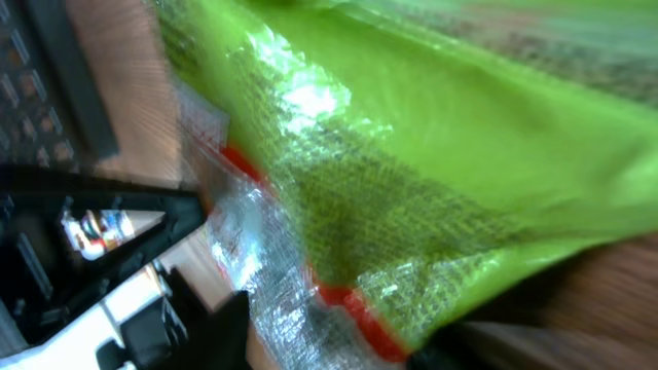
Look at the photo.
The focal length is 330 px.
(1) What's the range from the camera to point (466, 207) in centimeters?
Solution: 6.2cm
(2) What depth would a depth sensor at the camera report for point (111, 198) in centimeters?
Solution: 12.7cm
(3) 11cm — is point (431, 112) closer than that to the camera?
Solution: Yes
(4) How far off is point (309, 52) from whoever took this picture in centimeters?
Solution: 7.7cm
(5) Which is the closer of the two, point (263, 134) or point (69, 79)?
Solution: Point (263, 134)
